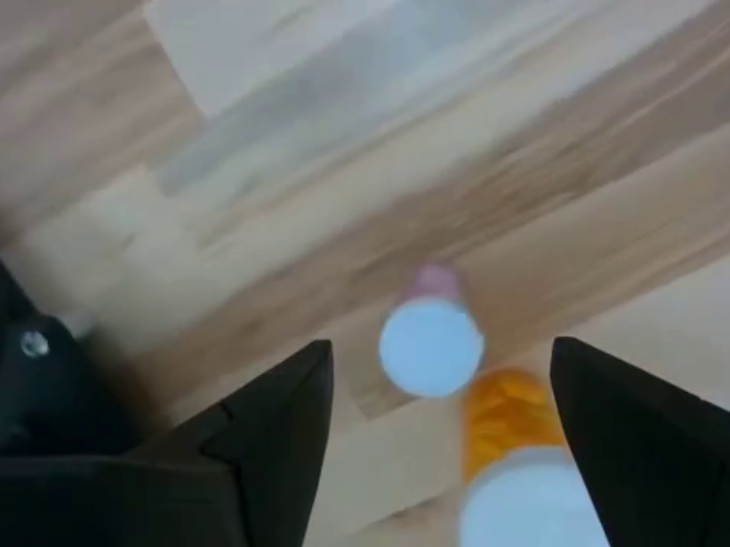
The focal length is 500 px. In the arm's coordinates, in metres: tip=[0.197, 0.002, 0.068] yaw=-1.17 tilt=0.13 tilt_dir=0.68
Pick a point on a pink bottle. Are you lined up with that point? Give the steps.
Pink bottle: pixel (429, 346)
Spot straight below the gripper: (438, 330)
Offset right in the image ~ -0.003 m
Offset up in the image ~ -0.004 m
Image right, in the arm's axes = (cos(yaw), sin(yaw)) = (cos(-1.17), sin(-1.17)) = (0.390, -0.921)
Image up, in the arm's axes = (-sin(yaw), cos(yaw)) = (0.921, 0.390)
Move = offset right * image right + offset up * image up = -0.003 * (0.390, -0.921) + (-0.004) * (0.921, 0.390) = (-0.005, 0.001) m
Target = tip + move = (0.197, 0.002) + (-0.005, 0.001) = (0.192, 0.003) m
Distance to move = sqrt((-0.005)**2 + 0.001**2) = 0.005 m
Lined up (within 0.02 m)? 0.005 < 0.02, so yes
